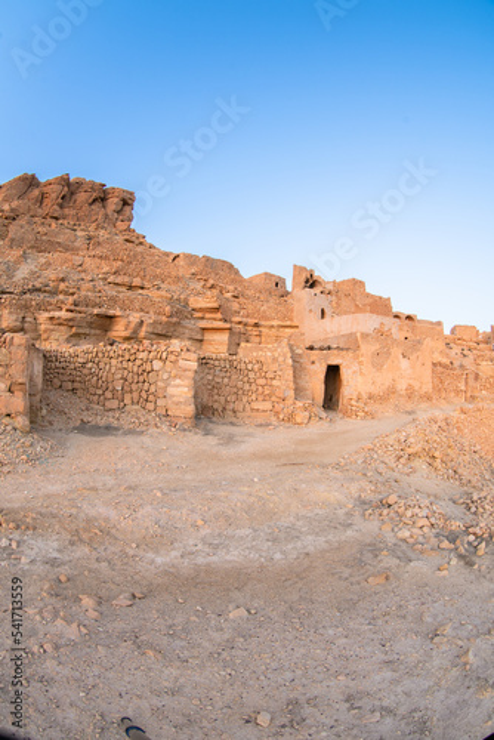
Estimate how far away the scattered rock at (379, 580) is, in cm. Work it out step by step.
Opposite edges: (366, 582), (389, 576)
True size ≈ 19.0 cm
Size in pixels = √((389 − 366)² + (582 − 576)²) = 24 px
Focal length ≈ 480 px
Distance = focal length × true size / size in pixels = 480 × 19.0 / 24 = 380.0 cm
